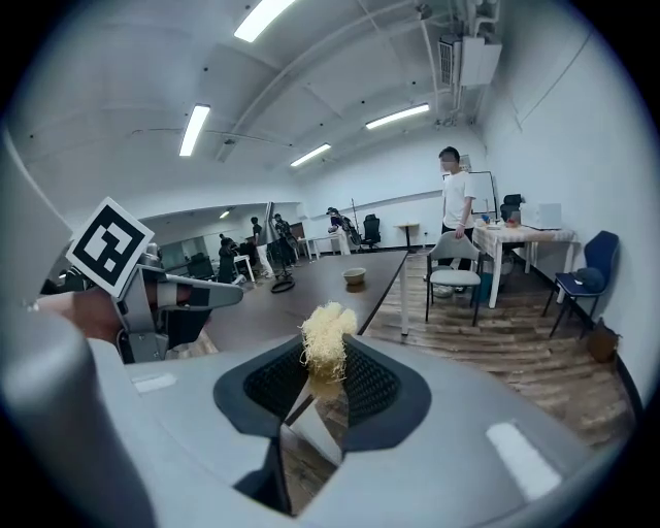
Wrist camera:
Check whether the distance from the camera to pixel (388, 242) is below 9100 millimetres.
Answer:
Yep
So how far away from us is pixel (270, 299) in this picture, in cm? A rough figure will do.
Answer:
~74 centimetres
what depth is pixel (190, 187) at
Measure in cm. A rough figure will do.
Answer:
~268 centimetres
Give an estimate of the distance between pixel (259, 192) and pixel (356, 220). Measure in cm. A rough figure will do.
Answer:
~299 centimetres
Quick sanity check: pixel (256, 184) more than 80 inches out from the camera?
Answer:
Yep
